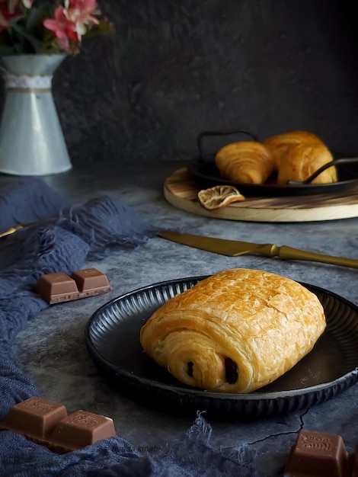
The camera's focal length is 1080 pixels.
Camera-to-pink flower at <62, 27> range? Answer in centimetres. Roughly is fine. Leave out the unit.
111

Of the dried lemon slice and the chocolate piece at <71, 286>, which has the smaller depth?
chocolate piece

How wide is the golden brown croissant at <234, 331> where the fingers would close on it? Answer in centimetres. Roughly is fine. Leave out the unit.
8

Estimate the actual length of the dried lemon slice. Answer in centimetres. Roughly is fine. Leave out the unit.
4

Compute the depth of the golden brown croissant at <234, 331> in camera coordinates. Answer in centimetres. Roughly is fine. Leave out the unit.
67

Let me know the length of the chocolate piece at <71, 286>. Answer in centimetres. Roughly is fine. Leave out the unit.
6

